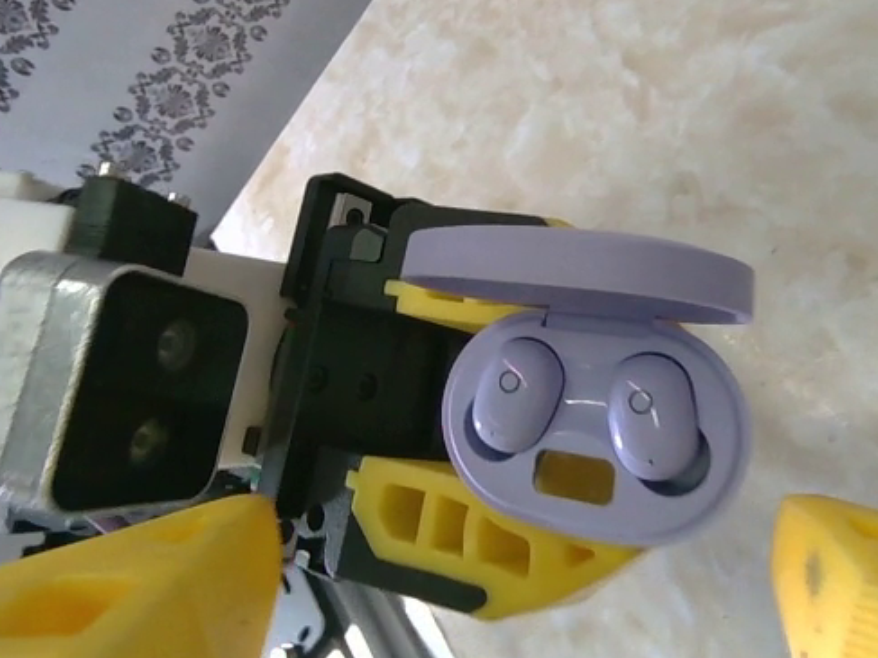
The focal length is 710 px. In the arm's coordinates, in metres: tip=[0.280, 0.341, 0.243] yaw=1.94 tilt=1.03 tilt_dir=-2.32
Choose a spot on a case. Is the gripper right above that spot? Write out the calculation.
Case: pixel (576, 482)
Going straight down, the gripper lands at: (650, 542)
Gap right in the image ≈ -0.013 m
Gap up in the image ≈ 0.010 m
Image right, in the arm's axes = (cos(yaw), sin(yaw)) = (cos(1.94), sin(1.94)) = (-0.361, 0.933)
Image up, in the arm's axes = (-sin(yaw), cos(yaw)) = (-0.933, -0.361)
Move = gap right × image right + gap up × image up = -0.013 × (-0.361, 0.933) + 0.010 × (-0.933, -0.361) = (-0.005, -0.016) m
New position = tip + move = (0.280, 0.341) + (-0.005, -0.016) = (0.275, 0.325) m
Length of the move = √((-0.005)² + (-0.016)²) = 0.017 m
Lined up (within 0.02 m)? 0.017 < 0.02, so yes
